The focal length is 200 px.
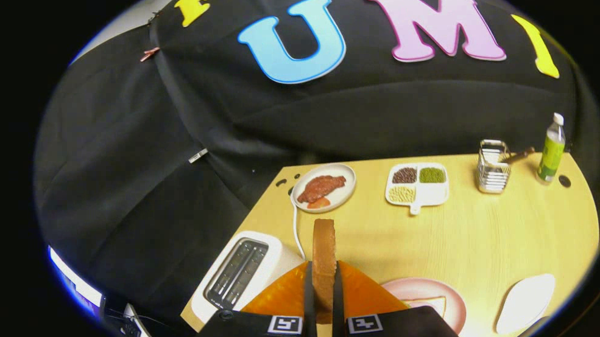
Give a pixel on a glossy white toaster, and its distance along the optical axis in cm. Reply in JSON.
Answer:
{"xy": [244, 273], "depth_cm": 24.4}

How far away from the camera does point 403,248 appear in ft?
1.03

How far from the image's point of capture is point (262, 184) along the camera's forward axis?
1.02 m

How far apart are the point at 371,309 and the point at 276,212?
55.5 cm

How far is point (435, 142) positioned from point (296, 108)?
18.51 inches

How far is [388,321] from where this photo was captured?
5.0cm

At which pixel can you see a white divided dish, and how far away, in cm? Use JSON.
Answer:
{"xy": [418, 187], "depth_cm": 41.2}

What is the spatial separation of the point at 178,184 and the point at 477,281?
1084mm

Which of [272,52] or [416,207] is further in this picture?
[272,52]

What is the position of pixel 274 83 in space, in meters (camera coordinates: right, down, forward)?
(-0.094, -0.330, 0.619)

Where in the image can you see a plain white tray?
(525, 302)

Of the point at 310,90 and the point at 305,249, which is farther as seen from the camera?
the point at 310,90

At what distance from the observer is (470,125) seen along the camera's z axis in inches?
16.34

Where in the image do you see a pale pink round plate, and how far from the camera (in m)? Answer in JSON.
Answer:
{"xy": [454, 307], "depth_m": 0.152}

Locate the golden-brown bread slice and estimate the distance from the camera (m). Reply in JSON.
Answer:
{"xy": [324, 261], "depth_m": 0.109}

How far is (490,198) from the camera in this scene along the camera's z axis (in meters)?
0.29

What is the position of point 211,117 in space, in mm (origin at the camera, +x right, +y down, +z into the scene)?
(-423, -278, 851)

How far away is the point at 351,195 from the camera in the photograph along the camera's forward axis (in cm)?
52.3

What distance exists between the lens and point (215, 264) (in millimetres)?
276

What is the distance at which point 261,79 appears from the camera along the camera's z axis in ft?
2.05

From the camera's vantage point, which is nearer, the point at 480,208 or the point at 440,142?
the point at 480,208

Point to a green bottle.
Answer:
[550,152]

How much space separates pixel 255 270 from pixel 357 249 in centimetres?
22.2
